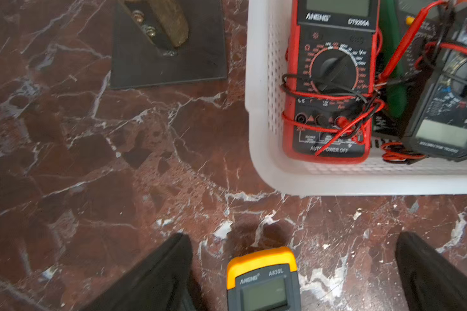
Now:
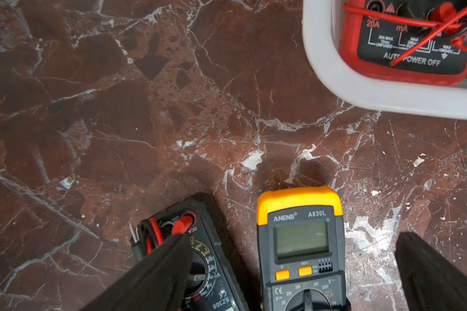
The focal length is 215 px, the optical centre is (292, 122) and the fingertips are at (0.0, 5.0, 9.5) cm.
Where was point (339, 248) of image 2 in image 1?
[296, 300]
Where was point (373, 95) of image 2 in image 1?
[301, 187]
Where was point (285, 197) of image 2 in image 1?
[249, 261]
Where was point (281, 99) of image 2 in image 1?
[246, 175]
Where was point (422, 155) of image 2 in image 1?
[359, 209]
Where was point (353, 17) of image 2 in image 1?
[288, 125]
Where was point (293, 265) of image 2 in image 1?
out of view
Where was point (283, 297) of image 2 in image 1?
out of view
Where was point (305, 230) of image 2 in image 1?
[267, 289]
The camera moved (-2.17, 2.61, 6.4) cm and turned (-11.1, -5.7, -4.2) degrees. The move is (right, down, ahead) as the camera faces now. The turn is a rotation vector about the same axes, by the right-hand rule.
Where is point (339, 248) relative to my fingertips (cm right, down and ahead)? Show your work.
Match in image 1: (296, 300)
Lens distortion: small
Corrected for the turn = (296, 300) rotated by (11.1, 5.7, 4.2) degrees = (306, 240)
Parallax in x = 306 - 339 = -33 px
Pixels from centre = 306 - 292 = 14 px
Depth = (focal length · move right - pixels from centre · move ahead) / parallax = (215 · (-2.17) - 14 · 6.4) / (-33) = (-466.55 - 89.6) / (-33) = -556.15 / (-33) = 16.9 cm
Right of the camera ≈ 3.7 cm
Down from the camera ≈ 9.3 cm
From the fingertips = (right, down, depth) - fingertips = (3.7, 9.3, 16.9) - (0.0, 5.0, 9.5) = (3.7, 4.3, 7.4) cm
Between the fingers? no
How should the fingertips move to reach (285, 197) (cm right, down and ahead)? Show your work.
Match in image 1: (249, 261)
Lens distortion: small
Corrected for the turn = (249, 261) rotated by (11.1, 5.7, 4.2) degrees = (266, 204)
Parallax in x = 266 - 285 = -19 px
Pixels from centre = 266 - 292 = -26 px
Depth = (focal length · move right - pixels from centre · move ahead) / parallax = (215 · (-2.17) - (-26) · 6.4) / (-19) = (-466.55 - (-166.4)) / (-19) = -300.15 / (-19) = 15.8 cm
Right of the camera ≈ -0.5 cm
Down from the camera ≈ 5.2 cm
From the fingertips = (right, down, depth) - fingertips = (-0.5, 5.2, 15.8) - (0.0, 5.0, 9.5) = (-0.5, 0.2, 6.3) cm
Between the fingers? no
